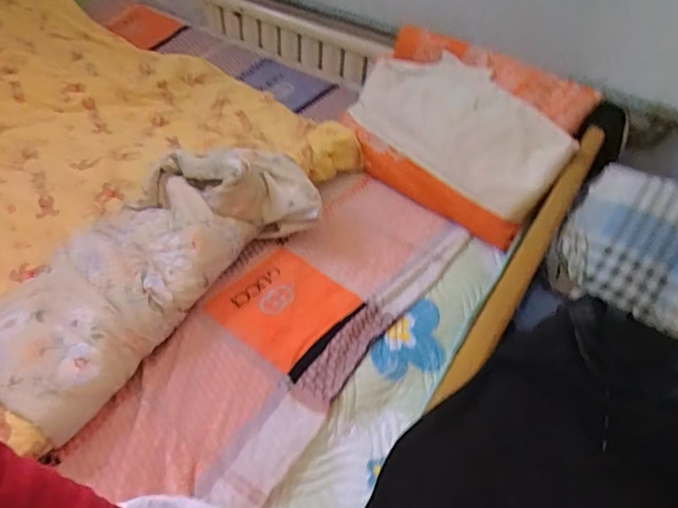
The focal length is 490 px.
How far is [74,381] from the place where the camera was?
2.527 feet

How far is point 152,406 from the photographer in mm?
808

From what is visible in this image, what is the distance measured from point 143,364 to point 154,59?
109.6cm

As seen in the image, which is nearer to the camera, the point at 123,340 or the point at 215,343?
the point at 123,340

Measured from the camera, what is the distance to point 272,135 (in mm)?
1374

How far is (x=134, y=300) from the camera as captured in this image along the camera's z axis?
2.854 feet

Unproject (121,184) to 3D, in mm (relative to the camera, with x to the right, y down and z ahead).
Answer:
(-507, -162, 1127)

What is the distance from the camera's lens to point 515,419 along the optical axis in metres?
0.638

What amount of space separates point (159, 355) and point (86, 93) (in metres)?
0.891

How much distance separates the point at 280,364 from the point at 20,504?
1.980ft

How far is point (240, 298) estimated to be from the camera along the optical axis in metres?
1.003

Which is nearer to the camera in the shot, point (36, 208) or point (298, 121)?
point (36, 208)

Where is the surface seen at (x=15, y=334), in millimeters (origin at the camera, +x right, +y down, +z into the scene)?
(-553, 137, 817)

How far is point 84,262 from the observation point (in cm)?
90.8

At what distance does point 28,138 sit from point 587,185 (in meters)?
1.319

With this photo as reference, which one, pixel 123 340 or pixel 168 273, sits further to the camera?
pixel 168 273

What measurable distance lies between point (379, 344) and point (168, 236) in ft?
1.551

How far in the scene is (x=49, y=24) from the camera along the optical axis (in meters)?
1.659

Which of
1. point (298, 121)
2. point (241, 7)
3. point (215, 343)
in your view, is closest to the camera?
point (215, 343)

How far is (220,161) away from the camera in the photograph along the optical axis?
103.8cm

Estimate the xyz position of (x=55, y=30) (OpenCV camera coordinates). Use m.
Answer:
(-0.983, -0.775, 1.662)

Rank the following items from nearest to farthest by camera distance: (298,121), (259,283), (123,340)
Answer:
1. (123,340)
2. (259,283)
3. (298,121)

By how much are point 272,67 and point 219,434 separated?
3.927ft
